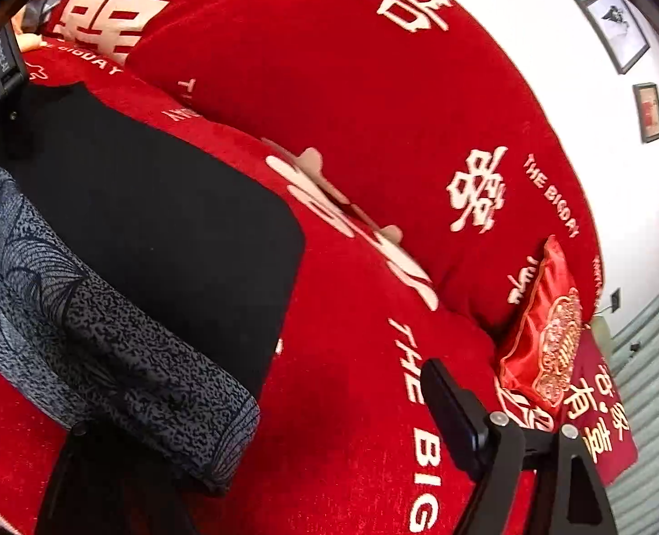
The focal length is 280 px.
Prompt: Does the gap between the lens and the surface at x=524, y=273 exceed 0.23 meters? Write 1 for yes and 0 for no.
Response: 1

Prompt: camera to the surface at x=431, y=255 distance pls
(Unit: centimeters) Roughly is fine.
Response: Looks like 49 centimeters.

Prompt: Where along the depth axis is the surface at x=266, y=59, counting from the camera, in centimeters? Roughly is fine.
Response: Somewhere near 32 centimeters.

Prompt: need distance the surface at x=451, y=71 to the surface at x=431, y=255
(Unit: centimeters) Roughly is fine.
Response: Somewhere around 34 centimeters.

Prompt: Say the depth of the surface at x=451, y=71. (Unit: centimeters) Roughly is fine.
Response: It's roughly 35 centimeters from the lens.

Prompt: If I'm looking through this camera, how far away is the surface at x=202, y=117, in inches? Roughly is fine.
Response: About 15 inches.

